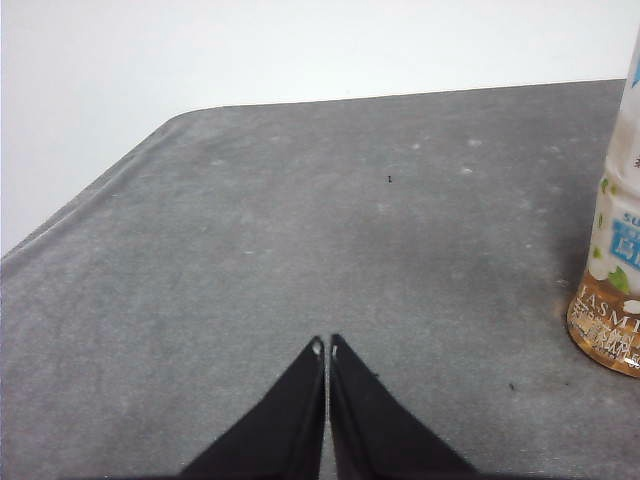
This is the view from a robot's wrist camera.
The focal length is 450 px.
Of pixel (384, 170) and pixel (471, 305), which is a longer way from the camera?
pixel (384, 170)
Tell me which of pixel (524, 454) and pixel (559, 163) is more distant from the lens.
pixel (559, 163)
What distance separates pixel (38, 130) from the camera? Roughly is fine. Spell it out.
seventy-seven centimetres
Quick sanity check: pixel (10, 212) more than 40 centimetres out from the camera? (Y/N)
Y
How far into the scene is pixel (29, 38), counting from the camera? Roughly is fine. Spell it out.
sixty-nine centimetres
If you stretched a string from pixel (384, 170) straight to pixel (524, 454), how long would it be? Roughly is fine. Spell it out.
thirty-two centimetres
